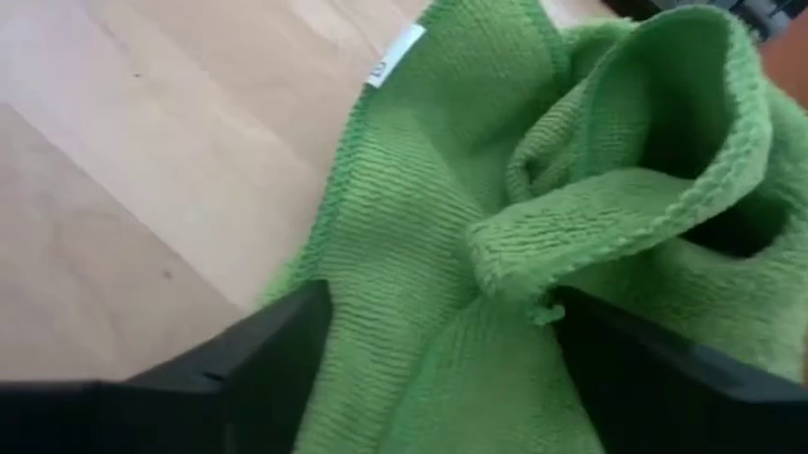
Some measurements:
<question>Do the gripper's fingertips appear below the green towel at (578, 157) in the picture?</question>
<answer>Yes</answer>
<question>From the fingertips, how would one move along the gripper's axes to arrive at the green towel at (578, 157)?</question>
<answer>Right: 3.5 cm; up: 3.5 cm; forward: 1.2 cm</answer>
